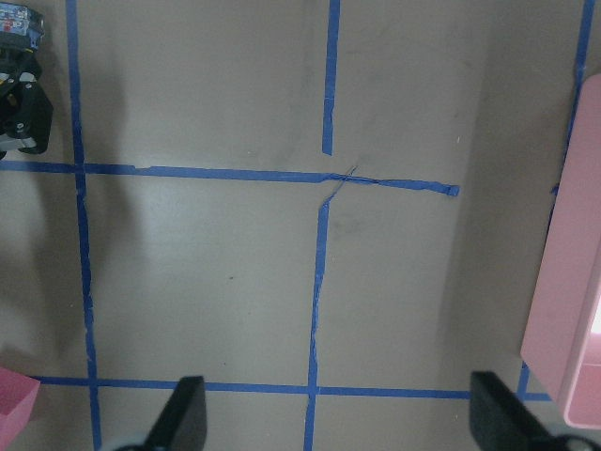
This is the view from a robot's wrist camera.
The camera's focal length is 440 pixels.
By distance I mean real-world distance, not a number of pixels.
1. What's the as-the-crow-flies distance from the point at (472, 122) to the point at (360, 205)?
5.3 inches.
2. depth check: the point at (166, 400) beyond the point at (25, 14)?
Yep.
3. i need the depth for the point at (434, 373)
18.9 inches.
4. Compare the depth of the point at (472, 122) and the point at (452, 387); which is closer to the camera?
The point at (472, 122).
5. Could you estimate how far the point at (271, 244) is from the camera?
17.5 inches.
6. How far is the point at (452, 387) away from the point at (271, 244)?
10.1 inches.
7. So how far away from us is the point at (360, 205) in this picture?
17.2 inches.
